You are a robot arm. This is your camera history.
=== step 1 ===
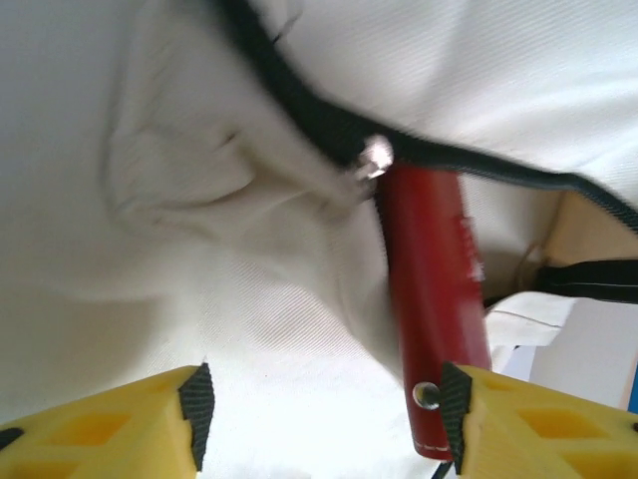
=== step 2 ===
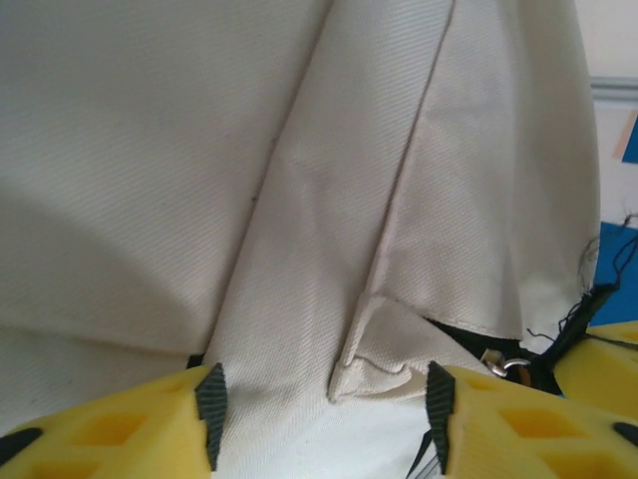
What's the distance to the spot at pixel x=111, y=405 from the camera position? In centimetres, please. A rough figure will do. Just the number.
7
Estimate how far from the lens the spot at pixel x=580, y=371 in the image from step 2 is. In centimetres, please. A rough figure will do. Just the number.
10
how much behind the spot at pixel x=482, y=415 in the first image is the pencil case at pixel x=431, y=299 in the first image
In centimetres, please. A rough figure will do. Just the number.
4
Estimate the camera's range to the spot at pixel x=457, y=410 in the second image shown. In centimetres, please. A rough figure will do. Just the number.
7
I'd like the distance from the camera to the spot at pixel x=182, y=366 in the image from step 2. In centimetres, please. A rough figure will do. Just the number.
10
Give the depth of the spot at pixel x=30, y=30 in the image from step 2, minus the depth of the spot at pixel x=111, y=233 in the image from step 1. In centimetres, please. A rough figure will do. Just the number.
-3
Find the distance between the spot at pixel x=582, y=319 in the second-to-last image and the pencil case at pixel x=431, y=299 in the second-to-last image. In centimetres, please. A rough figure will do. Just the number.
67
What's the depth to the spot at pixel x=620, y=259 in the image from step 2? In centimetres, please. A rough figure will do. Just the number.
68
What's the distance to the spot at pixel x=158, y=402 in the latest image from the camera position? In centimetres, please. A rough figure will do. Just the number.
7
